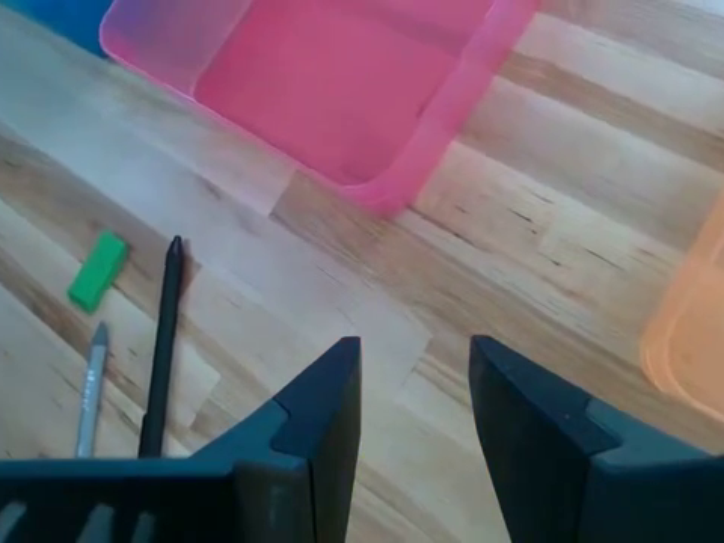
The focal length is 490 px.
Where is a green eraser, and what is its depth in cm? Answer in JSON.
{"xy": [98, 272], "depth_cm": 30.0}
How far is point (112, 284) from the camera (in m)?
0.302
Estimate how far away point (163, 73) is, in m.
0.297
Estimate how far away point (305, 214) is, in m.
0.283
